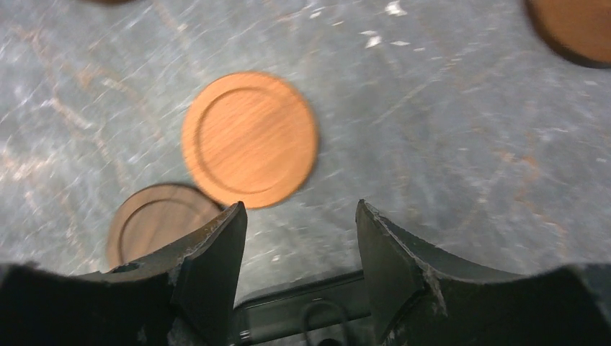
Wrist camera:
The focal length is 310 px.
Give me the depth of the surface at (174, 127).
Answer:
21.2 centimetres
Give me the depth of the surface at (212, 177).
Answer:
20.7 centimetres
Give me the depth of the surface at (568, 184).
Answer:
20.3 centimetres
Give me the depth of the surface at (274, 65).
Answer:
20.7 centimetres
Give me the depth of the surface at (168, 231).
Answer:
21.1 centimetres
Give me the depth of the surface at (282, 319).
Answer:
19.3 centimetres
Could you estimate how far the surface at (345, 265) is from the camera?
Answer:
21.1 centimetres
